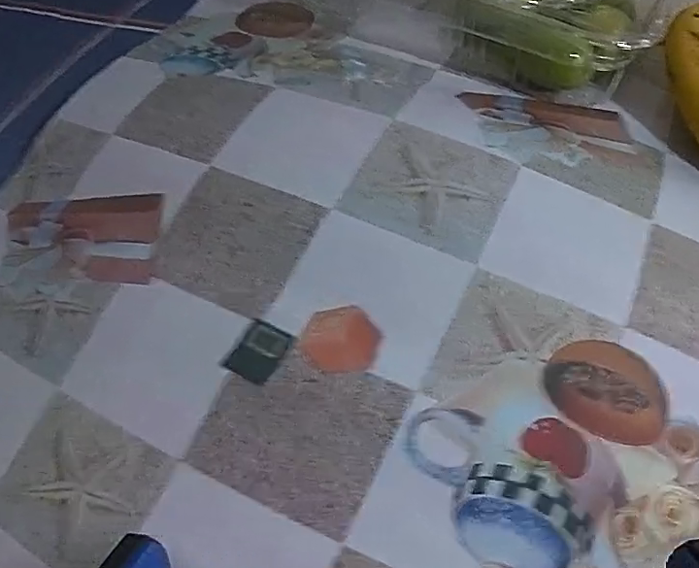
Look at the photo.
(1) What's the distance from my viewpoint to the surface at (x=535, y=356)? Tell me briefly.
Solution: The distance from the camera to the surface at (x=535, y=356) is 21.7 centimetres.
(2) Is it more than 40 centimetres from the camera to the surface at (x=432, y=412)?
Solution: Nope
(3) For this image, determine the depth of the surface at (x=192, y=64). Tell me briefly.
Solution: Looking through the camera, the surface at (x=192, y=64) is about 32.4 centimetres away.
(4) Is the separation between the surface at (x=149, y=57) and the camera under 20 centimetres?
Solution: Nope
